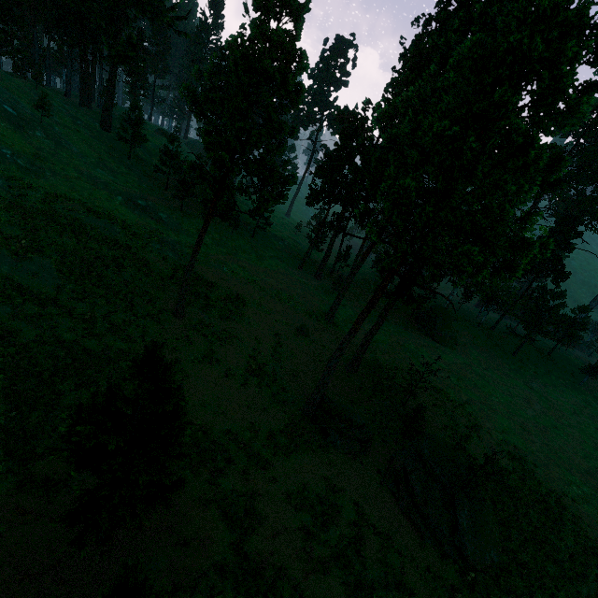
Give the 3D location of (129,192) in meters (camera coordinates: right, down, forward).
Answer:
(-21.39, -13.50, 37.72)

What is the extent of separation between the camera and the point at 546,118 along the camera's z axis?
14.3 meters

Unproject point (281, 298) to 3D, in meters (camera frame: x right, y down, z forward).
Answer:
(-2.25, -0.06, 38.97)

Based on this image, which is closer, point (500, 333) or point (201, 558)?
point (201, 558)

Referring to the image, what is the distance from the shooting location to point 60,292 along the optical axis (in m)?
20.8

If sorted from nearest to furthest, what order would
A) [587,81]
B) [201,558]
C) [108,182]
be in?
[201,558] → [587,81] → [108,182]

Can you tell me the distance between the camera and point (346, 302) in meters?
51.8

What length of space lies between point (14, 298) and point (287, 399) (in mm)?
19308

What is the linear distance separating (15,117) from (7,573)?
144ft

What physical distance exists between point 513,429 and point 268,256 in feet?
131

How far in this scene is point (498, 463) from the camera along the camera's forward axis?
88.6 ft

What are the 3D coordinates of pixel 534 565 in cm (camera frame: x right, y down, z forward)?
(1513, 1710, 1917)

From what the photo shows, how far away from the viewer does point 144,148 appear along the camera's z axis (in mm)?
58938

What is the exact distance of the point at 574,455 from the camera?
33938 millimetres

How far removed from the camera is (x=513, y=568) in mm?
18453

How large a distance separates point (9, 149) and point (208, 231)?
71.9ft

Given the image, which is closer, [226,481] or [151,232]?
[226,481]

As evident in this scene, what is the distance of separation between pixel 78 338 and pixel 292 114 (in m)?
71.3

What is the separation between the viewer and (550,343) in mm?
67188

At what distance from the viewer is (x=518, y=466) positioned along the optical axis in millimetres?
27750

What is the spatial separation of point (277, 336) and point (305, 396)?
293 inches

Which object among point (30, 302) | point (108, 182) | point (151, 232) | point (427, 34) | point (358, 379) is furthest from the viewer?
point (427, 34)

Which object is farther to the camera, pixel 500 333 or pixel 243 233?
pixel 500 333
